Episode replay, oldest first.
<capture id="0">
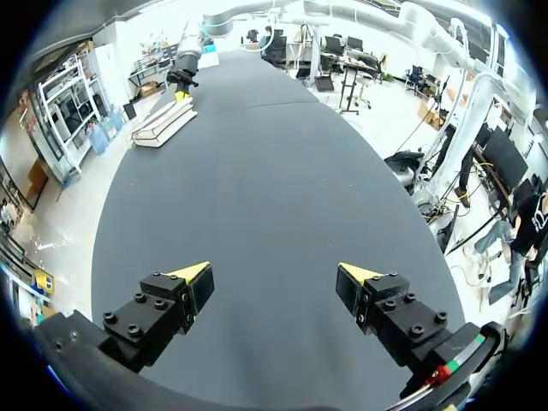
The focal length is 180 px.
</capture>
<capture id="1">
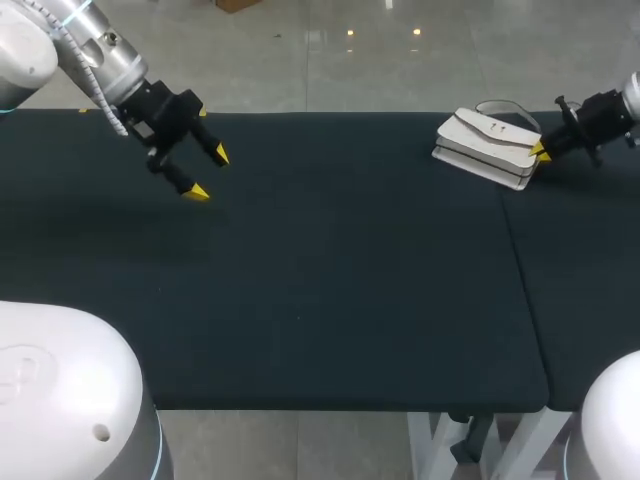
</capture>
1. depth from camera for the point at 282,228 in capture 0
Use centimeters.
28
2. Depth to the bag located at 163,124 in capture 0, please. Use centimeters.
42
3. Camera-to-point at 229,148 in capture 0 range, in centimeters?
40
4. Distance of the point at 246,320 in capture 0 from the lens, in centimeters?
20
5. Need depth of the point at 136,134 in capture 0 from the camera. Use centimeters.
41
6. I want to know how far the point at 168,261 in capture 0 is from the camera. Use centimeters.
24
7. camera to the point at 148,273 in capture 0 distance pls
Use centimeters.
23
